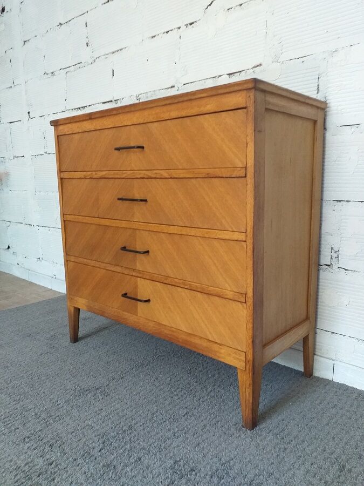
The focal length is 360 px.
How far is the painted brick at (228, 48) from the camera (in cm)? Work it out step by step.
Opposite edges: (180, 41), (266, 41)
True size ≈ 32.6 cm
Apparent size = 266 - 180 = 86 px
Distance from the camera = focal length × true size / apparent size = 360 × 32.6 / 86 = 136.5 cm
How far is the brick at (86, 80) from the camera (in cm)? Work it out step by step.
Opposite edges: (98, 60), (98, 103)
True size ≈ 22.4 cm
Apparent size = 103 - 60 = 43 px
Distance from the camera = focal length × true size / apparent size = 360 × 22.4 / 43 = 187.5 cm
